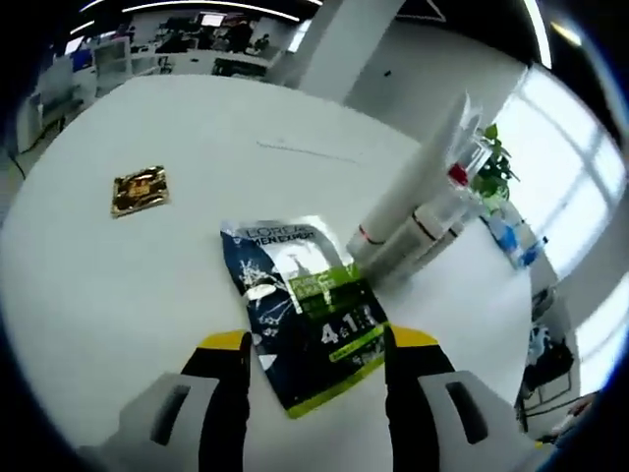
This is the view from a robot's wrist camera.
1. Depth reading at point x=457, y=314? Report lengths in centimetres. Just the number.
22.4
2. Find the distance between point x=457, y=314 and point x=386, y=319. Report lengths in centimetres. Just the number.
14.2
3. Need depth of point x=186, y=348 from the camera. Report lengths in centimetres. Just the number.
9.8
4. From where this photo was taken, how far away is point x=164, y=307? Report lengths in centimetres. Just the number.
10.7
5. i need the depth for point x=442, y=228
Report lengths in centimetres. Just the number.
13.5
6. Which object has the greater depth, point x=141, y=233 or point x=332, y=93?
point x=332, y=93
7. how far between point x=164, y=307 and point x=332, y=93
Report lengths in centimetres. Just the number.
282.8
